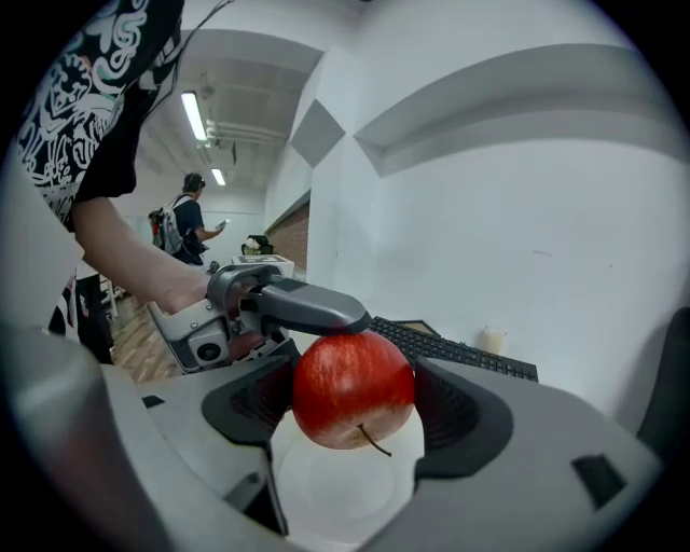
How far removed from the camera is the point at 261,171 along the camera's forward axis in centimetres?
391.3

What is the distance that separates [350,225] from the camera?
0.657m

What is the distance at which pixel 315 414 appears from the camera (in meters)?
0.062

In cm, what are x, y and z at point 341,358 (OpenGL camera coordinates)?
(-0.3, -3.8, -7.3)

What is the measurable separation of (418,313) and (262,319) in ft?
1.783

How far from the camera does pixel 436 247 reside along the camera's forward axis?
0.485 meters

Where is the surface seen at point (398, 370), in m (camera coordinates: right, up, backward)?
(0.026, -0.047, -0.075)

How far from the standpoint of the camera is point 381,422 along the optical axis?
65mm

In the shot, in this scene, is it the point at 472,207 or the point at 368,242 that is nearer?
the point at 472,207

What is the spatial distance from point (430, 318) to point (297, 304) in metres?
0.524

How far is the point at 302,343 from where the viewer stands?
393 mm

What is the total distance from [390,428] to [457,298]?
0.471m

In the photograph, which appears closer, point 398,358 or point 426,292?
point 398,358

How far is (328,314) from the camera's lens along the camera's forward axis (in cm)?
9.5

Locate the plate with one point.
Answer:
(322, 486)

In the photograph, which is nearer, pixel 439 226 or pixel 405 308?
pixel 439 226

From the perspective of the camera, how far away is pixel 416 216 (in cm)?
53.9

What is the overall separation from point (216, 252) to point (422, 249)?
235.81 inches
